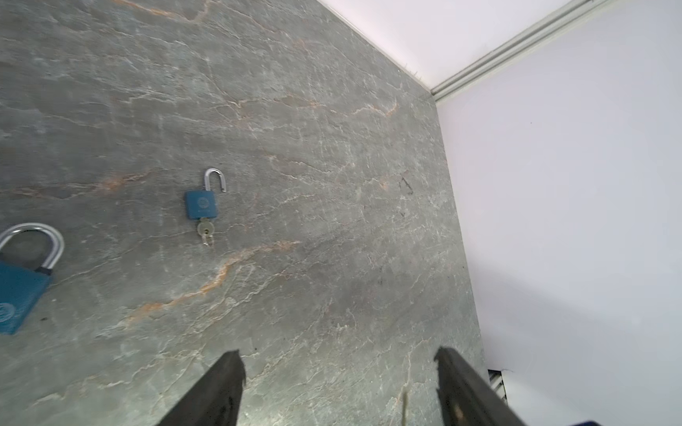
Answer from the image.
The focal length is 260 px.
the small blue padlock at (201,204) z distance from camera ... 24.6cm
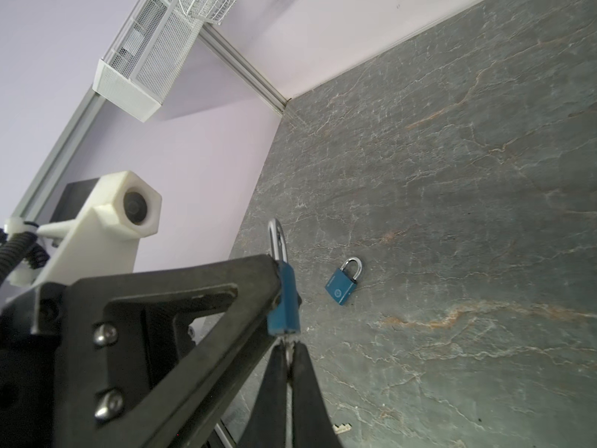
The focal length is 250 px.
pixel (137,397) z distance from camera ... 8.3cm
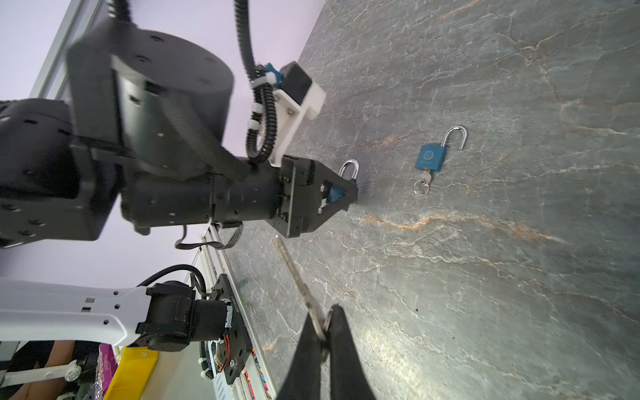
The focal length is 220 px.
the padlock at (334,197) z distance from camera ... 27.1cm
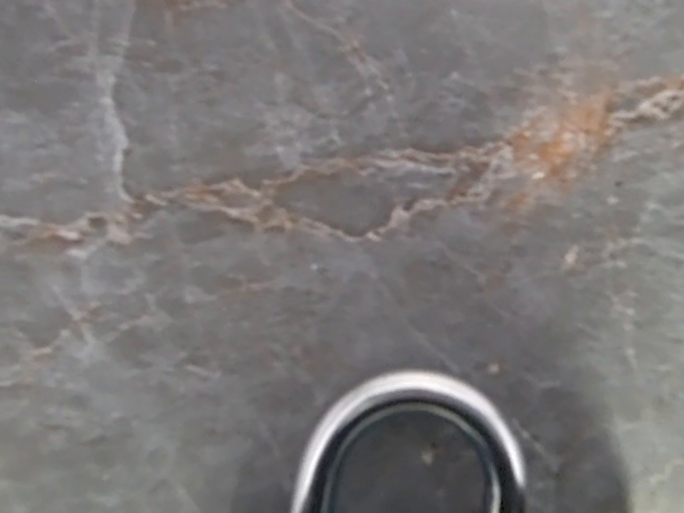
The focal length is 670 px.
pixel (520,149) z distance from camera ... 9.2cm
